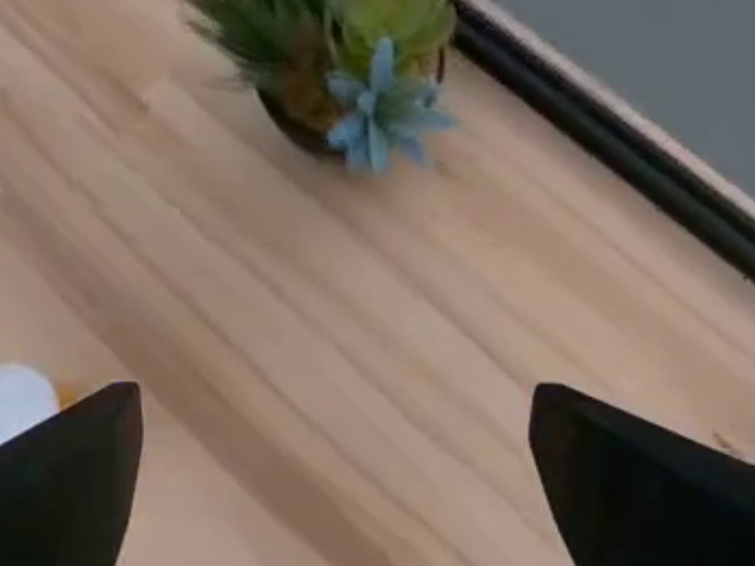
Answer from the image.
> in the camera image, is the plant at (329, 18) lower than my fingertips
No.
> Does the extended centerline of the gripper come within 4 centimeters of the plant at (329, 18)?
no
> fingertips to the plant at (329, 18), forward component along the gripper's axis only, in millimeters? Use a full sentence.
Along where the gripper points, the separation between its tips and the plant at (329, 18) is 262 millimeters.
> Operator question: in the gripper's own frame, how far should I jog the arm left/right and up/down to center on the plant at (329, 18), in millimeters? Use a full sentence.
In the gripper frame, pointing the fingers straight at the plant at (329, 18) calls for a shift of 14 millimeters right and 61 millimeters up.
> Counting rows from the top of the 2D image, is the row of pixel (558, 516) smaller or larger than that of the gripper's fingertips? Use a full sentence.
The row number is larger for pixel (558, 516).
